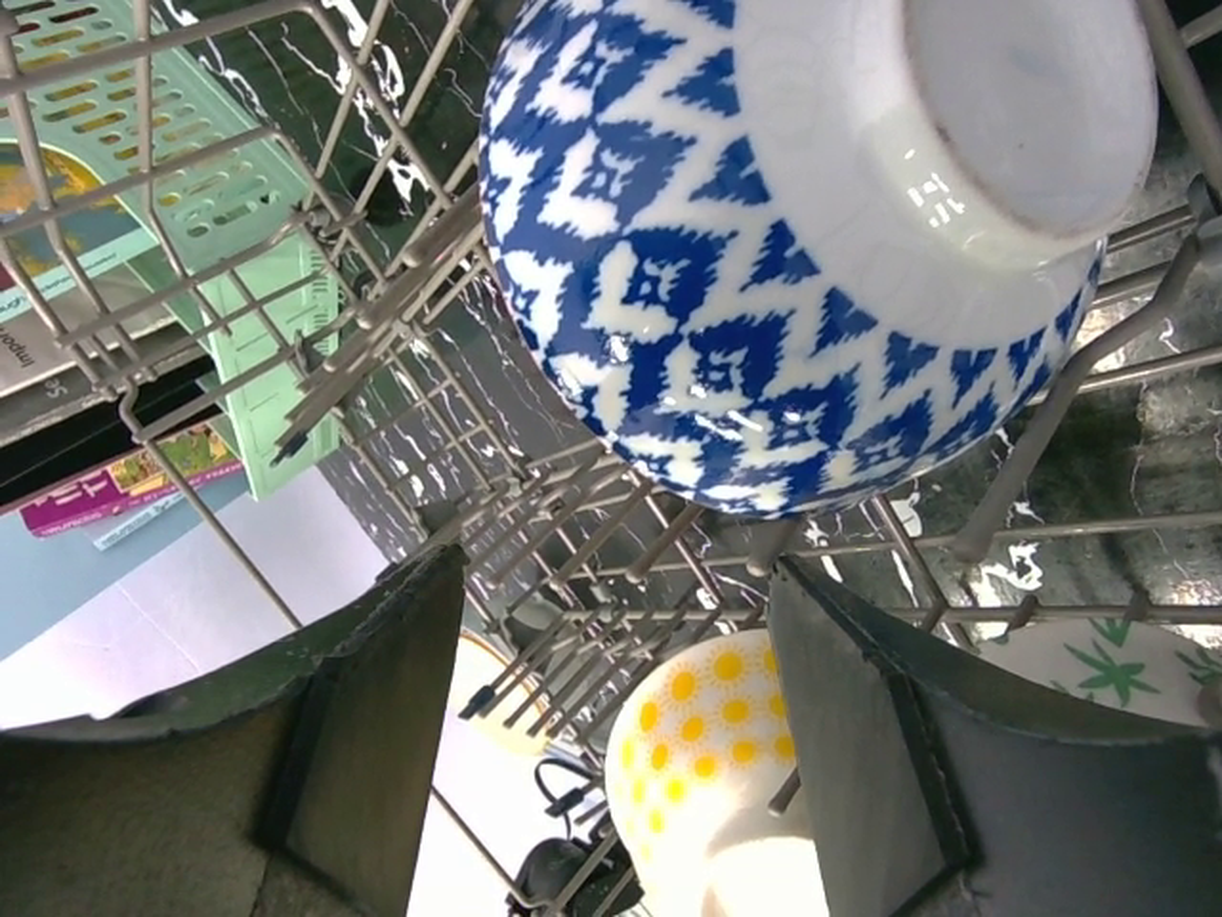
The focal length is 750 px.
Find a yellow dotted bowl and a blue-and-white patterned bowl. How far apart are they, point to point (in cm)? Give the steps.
Yellow dotted bowl: at (701, 744), depth ≈ 21.9 cm
Blue-and-white patterned bowl: at (795, 234), depth ≈ 9.4 cm
Gap in the image plane ≈ 11.1 cm
Depth gap = 21.9 - 9.4 = 12.5 cm
Straight-line distance = √(gap in the image plane² + depth gap²) = √(11.1² + 12.5²) = 16.7 cm
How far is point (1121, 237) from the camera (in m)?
0.18
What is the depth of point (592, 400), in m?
0.12
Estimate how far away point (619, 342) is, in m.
0.11
